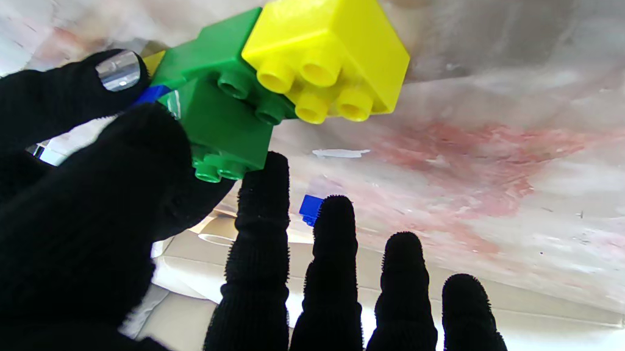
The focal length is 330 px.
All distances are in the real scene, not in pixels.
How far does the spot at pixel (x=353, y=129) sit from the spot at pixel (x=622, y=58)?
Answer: 9.6 centimetres
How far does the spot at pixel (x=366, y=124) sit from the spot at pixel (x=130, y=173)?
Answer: 10.6 centimetres
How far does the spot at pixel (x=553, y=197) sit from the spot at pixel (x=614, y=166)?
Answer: 4.0 centimetres
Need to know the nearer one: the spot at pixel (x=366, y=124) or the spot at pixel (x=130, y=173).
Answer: the spot at pixel (x=130, y=173)
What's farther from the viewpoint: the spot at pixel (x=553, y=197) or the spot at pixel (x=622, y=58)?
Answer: the spot at pixel (x=553, y=197)
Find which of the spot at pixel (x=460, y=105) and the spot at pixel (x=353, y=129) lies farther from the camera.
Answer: the spot at pixel (x=353, y=129)
